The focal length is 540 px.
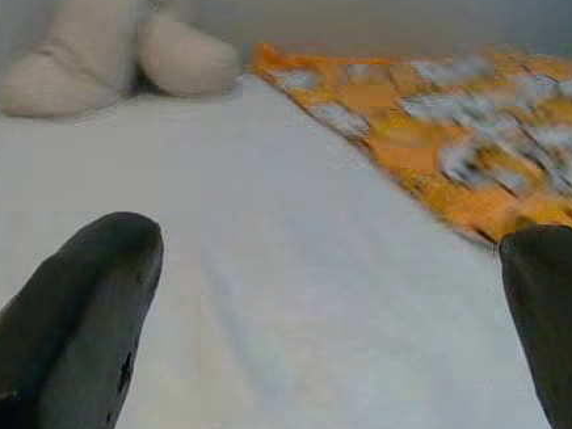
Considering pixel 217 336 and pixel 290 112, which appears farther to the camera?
pixel 290 112

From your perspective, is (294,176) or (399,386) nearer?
(399,386)

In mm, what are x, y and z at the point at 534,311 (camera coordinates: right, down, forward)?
(42, 16, 91)

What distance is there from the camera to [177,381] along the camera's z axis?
387mm

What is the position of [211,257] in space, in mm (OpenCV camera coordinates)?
(-74, 43, 538)

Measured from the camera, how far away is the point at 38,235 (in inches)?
23.08

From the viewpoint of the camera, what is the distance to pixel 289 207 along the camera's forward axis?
0.641 m

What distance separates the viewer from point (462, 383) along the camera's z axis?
383 mm

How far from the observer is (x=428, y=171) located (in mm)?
708

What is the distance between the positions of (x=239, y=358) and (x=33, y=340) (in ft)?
1.167

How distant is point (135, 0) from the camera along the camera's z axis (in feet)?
3.335

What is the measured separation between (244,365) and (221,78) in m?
0.797

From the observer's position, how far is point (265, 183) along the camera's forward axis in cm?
70.8

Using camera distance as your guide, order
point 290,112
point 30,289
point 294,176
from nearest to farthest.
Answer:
1. point 30,289
2. point 294,176
3. point 290,112

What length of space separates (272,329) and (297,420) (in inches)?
3.70

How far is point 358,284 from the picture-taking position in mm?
497

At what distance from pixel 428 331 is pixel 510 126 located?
55.3 centimetres

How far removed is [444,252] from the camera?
0.545m

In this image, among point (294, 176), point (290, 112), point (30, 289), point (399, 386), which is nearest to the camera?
point (30, 289)

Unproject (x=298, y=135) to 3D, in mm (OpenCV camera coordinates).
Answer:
(20, -130, 879)

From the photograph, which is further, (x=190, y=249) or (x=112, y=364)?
(x=190, y=249)

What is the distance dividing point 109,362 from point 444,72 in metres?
1.298

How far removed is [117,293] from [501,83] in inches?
47.92
